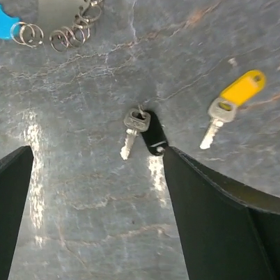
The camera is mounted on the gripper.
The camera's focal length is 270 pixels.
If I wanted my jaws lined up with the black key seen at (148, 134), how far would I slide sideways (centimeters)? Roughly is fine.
Right 5 centimeters
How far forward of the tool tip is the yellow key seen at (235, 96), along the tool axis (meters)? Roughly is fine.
About 0.10 meters
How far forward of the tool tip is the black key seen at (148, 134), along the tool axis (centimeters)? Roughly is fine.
About 8 centimeters
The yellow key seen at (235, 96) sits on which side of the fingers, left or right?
Right
